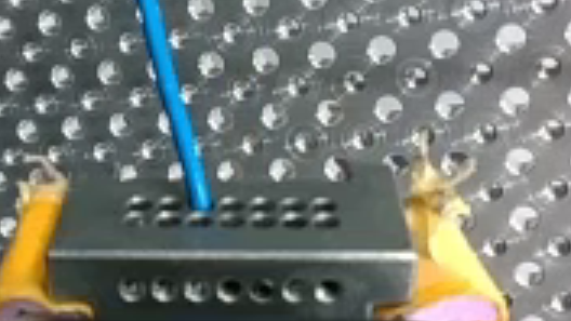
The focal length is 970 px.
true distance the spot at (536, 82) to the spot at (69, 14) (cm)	16.1
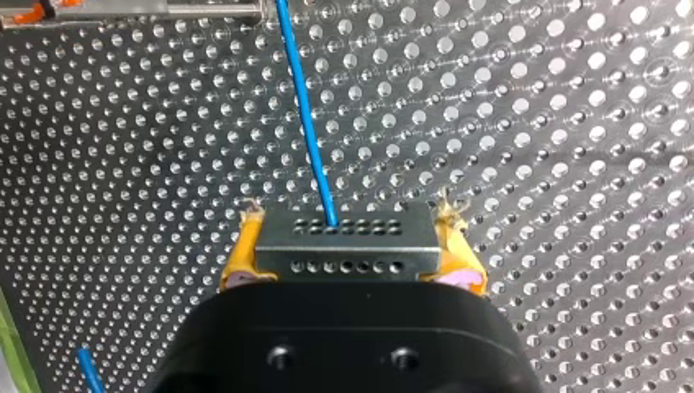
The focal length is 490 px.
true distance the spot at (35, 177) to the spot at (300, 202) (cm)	26.8
